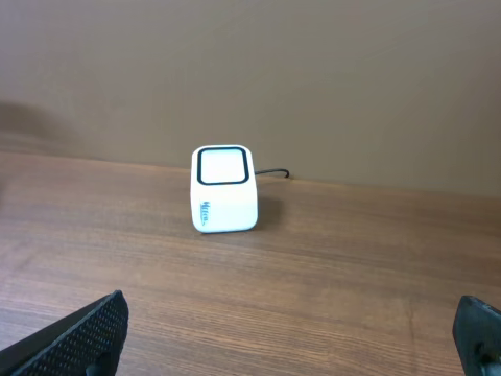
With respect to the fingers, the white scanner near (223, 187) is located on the left.
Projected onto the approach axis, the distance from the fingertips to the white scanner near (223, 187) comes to 13.6 inches.
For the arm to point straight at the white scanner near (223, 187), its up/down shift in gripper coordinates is 4.7 inches down.
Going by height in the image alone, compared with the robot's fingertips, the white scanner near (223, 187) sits higher.
